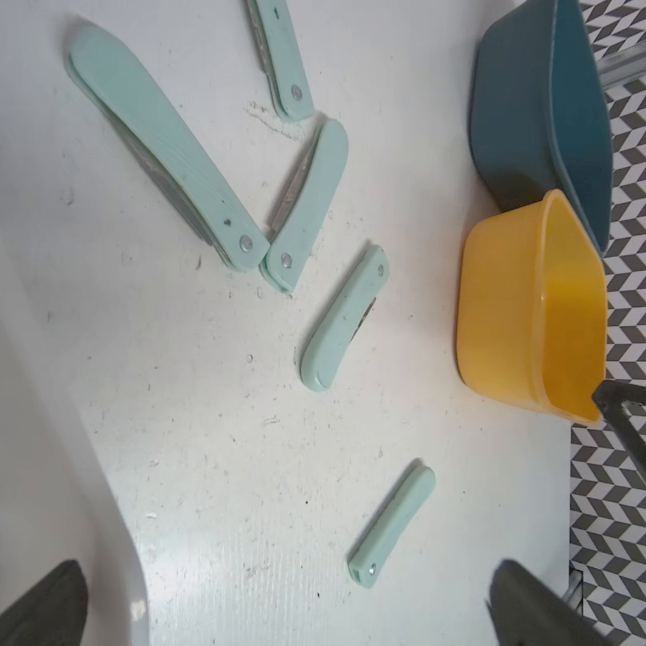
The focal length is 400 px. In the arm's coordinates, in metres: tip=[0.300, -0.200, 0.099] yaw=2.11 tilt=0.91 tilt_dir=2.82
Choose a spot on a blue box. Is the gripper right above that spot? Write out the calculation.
Blue box: pixel (535, 96)
Spot straight below the gripper: (122, 497)
Error right in the image: about 0.301 m
Error up in the image: about 0.250 m
Image right, in the arm's axes = (cos(yaw), sin(yaw)) = (cos(2.11), sin(2.11)) = (-0.513, 0.858)
Image up, in the arm's axes = (-sin(yaw), cos(yaw)) = (-0.858, -0.513)
Move = error right * image right + error up * image up = 0.301 * (-0.513, 0.858) + 0.250 * (-0.858, -0.513) = (-0.369, 0.130) m
New position = tip + move = (0.300, -0.200) + (-0.369, 0.130) = (-0.069, -0.070) m
Distance to move = sqrt((-0.369)^2 + 0.130^2) = 0.391 m
Lined up (within 0.02 m)? 0.391 >= 0.02, so no
